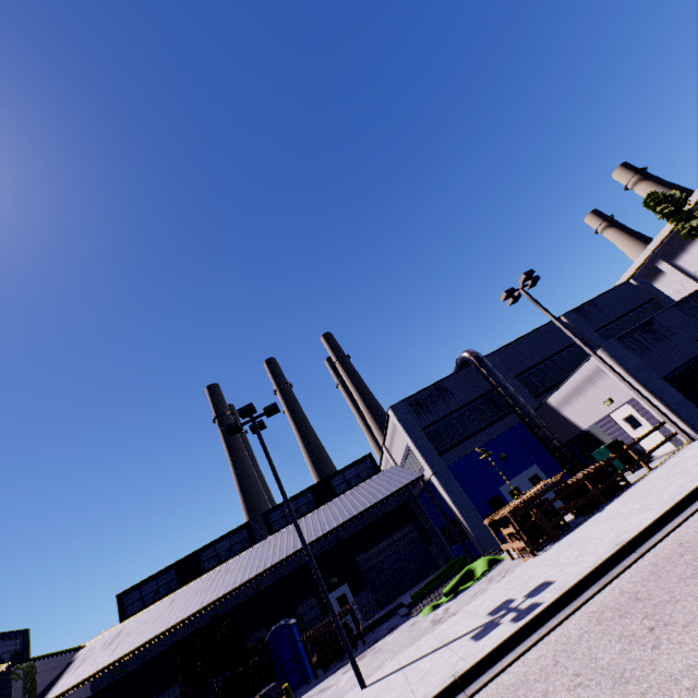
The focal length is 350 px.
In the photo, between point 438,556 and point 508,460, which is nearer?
point 508,460

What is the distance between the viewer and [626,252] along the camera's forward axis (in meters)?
53.8

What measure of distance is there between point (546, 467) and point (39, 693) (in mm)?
31088

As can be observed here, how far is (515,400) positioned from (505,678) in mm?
18116

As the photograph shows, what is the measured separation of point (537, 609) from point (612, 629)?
2.21 metres

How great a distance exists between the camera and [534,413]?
22.2 meters

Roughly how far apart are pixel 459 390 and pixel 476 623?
16.1 m

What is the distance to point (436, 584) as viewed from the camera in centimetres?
1947

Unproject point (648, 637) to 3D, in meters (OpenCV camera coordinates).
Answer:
(4.45, 4.29, 5.19)

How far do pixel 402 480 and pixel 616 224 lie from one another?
56.8 meters

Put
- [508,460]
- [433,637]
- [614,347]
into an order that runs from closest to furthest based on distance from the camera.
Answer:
[433,637] < [614,347] < [508,460]

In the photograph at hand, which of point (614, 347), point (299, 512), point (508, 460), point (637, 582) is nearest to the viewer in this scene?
point (637, 582)

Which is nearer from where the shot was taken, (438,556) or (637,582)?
(637,582)

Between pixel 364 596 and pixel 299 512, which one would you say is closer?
pixel 364 596

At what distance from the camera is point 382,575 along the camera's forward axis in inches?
985

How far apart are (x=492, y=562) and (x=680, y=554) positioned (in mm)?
10929

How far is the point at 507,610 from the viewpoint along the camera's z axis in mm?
9078

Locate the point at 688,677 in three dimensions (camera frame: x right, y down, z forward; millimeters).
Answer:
(3974, 3846, 4082)

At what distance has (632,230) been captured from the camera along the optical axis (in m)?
53.3

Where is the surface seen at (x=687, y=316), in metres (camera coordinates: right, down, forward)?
(17.06, -1.62, 17.58)

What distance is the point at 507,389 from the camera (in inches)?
909

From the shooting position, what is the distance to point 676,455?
1380 centimetres

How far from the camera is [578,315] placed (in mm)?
27812
